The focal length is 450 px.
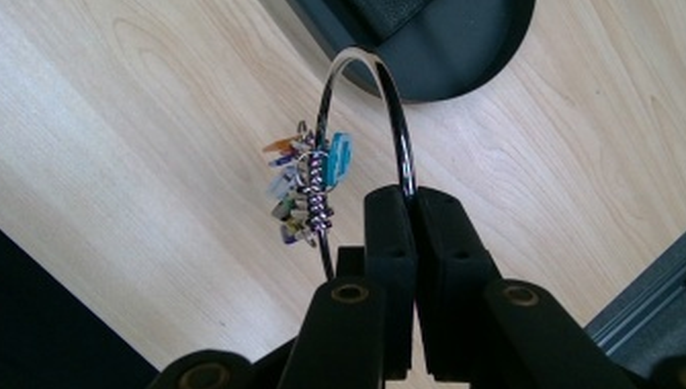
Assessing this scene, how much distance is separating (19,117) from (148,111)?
0.239ft

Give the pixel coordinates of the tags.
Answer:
(308, 183)

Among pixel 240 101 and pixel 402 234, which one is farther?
pixel 240 101

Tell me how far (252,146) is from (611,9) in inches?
11.54

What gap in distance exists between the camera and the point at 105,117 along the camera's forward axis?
0.947 ft

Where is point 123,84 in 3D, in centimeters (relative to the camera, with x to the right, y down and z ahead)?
(-13.6, -6.8, 28.8)

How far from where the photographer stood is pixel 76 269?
297mm

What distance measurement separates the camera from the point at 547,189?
0.346 metres

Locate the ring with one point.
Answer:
(369, 95)

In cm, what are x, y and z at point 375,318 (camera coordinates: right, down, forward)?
(0.5, 1.9, 6.7)

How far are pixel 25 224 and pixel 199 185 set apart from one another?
0.107 meters

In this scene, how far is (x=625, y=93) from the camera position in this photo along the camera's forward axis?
34.7 cm

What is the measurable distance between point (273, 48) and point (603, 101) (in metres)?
0.259

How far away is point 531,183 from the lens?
34.3 cm

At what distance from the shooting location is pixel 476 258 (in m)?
0.079

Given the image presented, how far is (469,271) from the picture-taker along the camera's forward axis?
0.258 feet

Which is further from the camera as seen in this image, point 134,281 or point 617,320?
point 617,320

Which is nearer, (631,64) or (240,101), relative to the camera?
(240,101)

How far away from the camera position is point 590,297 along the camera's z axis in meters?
0.366
